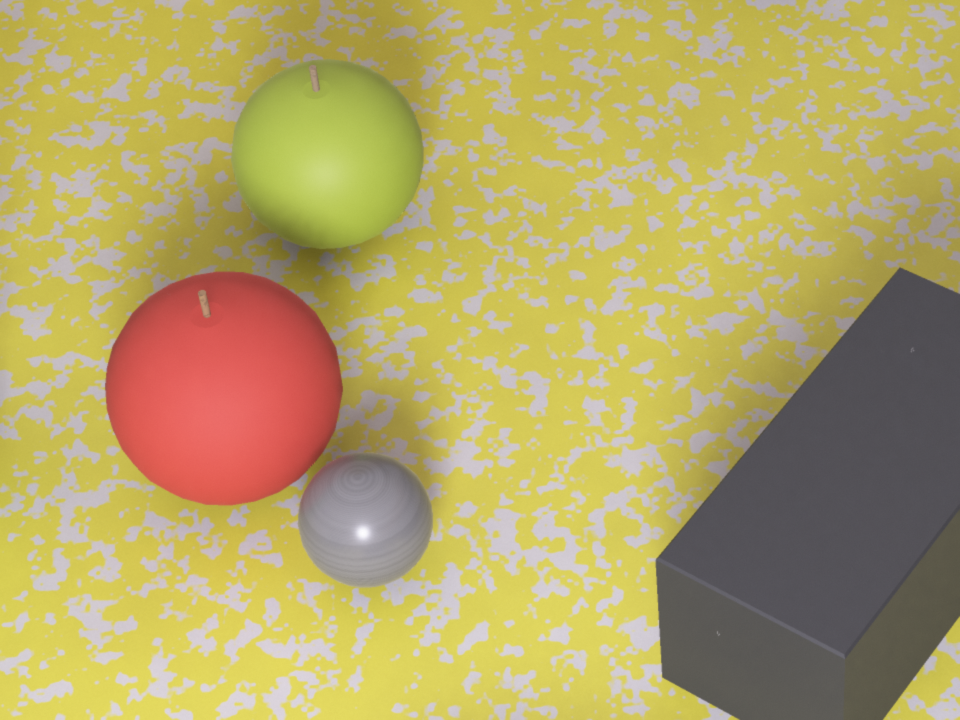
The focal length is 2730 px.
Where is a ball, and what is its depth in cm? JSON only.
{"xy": [365, 519], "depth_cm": 84.3}
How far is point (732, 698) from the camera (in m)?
0.821
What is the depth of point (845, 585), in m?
0.782
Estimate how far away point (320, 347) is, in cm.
87.2
